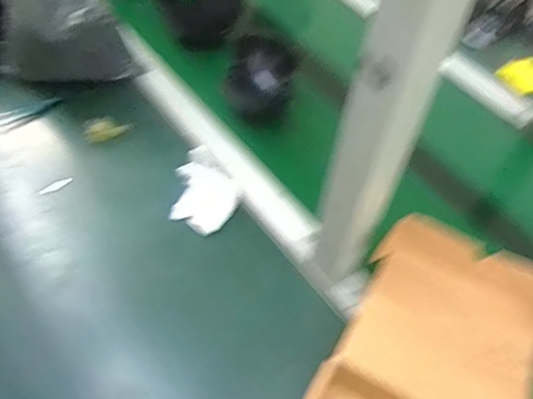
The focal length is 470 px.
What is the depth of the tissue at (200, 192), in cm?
51.8
